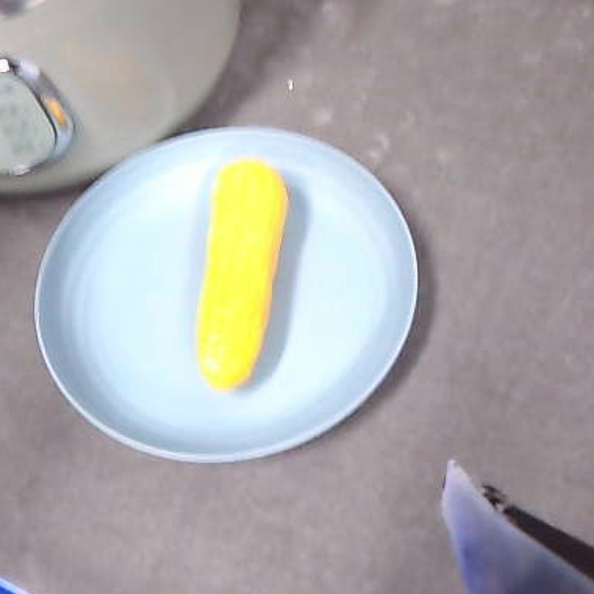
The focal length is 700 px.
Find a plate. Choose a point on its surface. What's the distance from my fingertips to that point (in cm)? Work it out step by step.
Where the fingertips would meet: at (208, 496), depth ≈ 13.4 cm
Plate: at (122, 268), depth ≈ 40.4 cm
Ahead = object depth − fingertip depth = 40.4 − 13.4 = 27.0 cm
Right of the fingertips ≈ -5.0 cm
Down from the fingertips ≈ -7.9 cm
Total distance = √(ahead² + right² + down²) = √(27.0² + (-5.0)² + (-7.9)²) = 28.6 cm
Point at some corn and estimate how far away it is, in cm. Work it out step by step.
Location: (250, 194)
Opposite edges: (205, 270), (273, 278)
Size in pixels = √((273 − 205)² + (278 − 270)²) = 68 px
Actual size ≈ 3.5 cm
Depth = focal length × actual size ÷ size in pixels = 700 × 3.5 ÷ 68 = 36.0 cm
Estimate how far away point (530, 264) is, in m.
0.37
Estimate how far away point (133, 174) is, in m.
0.41
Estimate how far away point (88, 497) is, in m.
0.35
